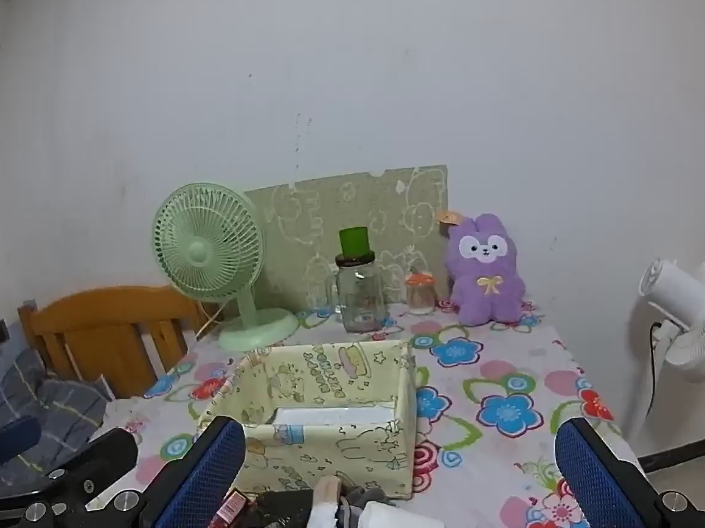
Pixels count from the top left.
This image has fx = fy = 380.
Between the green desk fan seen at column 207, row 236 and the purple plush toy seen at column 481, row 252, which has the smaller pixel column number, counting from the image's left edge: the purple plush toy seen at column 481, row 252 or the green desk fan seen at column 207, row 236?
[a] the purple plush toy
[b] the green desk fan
b
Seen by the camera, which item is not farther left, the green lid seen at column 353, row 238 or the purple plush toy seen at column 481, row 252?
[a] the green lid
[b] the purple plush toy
b
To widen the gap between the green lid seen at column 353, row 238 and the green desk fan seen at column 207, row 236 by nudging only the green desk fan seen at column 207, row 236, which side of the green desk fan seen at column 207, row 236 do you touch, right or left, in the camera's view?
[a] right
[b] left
a
